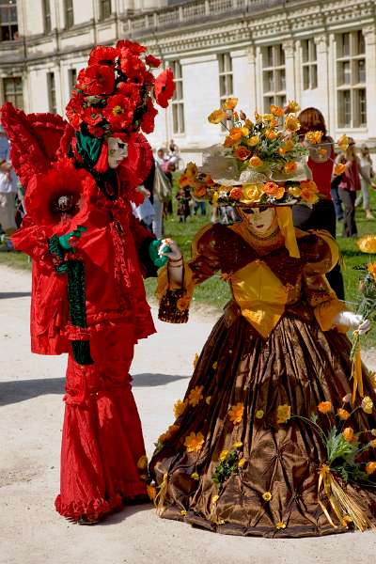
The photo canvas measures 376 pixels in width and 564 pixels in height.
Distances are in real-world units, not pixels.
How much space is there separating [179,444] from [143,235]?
1007 millimetres

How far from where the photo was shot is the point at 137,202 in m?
6.84

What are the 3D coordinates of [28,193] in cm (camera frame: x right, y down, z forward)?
(-70, -39, 643)

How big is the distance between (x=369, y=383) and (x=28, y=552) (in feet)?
5.81

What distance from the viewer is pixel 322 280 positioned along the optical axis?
22.1ft

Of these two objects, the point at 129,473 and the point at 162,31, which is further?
the point at 162,31

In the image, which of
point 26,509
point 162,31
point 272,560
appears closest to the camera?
point 272,560

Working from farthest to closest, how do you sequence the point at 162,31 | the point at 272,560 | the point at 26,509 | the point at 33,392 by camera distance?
the point at 162,31 → the point at 33,392 → the point at 26,509 → the point at 272,560

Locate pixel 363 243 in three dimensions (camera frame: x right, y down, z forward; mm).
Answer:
(731, -159, 6113)

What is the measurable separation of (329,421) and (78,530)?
1240mm

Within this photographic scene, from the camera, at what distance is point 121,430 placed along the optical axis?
6.87 meters

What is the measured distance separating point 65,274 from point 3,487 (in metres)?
1.55

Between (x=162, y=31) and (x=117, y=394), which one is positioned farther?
(x=162, y=31)

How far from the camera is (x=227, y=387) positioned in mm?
6780

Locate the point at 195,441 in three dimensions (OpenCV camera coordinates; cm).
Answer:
(3, 74, 683)

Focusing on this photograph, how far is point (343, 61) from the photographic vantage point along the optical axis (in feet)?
115

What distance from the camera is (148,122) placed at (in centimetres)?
661

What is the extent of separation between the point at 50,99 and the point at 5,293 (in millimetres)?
45472

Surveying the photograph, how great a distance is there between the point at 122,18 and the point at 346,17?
60.2ft

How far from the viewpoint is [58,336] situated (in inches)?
262

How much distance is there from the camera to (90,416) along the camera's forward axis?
671 cm

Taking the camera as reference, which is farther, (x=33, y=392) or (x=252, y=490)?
(x=33, y=392)

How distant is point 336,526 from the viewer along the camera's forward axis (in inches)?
248
